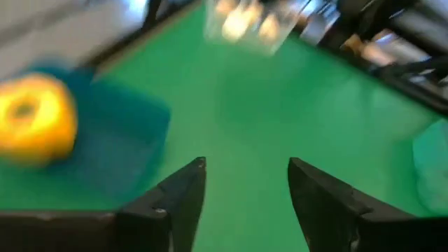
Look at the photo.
Compute the depth of the teal basket near x=110, y=164 in camera coordinates.
Answer: ~300 mm
Compute the depth of the yellow fruit near x=38, y=110 in camera coordinates.
Answer: ~241 mm
side-to-side offset of the teal basket near x=110, y=164 from fingertips
Answer: 164 mm left
